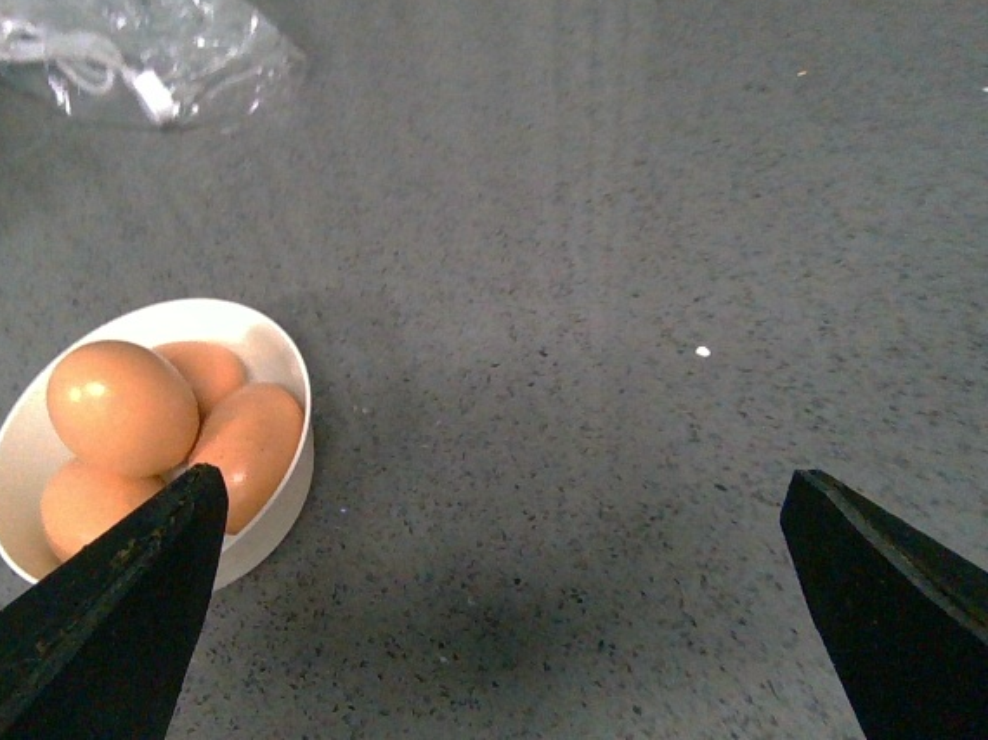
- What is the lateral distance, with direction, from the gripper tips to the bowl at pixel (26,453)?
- left 15.8 cm
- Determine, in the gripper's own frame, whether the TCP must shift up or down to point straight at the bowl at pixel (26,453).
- down
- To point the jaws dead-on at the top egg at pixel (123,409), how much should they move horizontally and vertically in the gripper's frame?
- left 10.6 cm, down 5.9 cm
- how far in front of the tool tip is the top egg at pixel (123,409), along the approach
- about 9.9 cm
